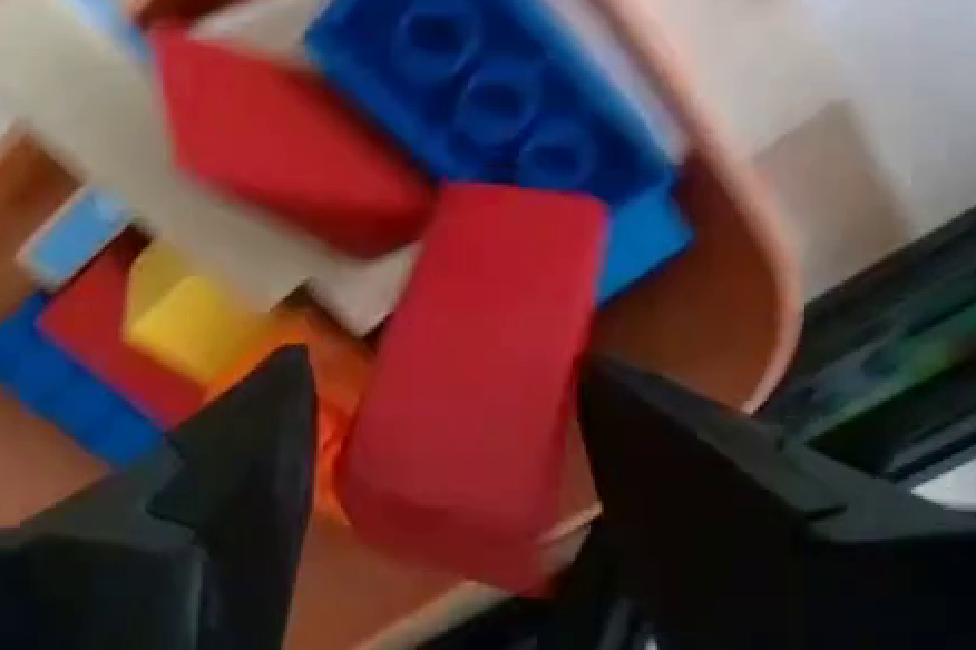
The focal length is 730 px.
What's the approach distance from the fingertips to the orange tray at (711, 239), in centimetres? approximately 4.8 cm
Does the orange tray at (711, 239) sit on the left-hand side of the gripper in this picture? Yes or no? no
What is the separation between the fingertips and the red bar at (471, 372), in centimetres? approximately 0.3 cm
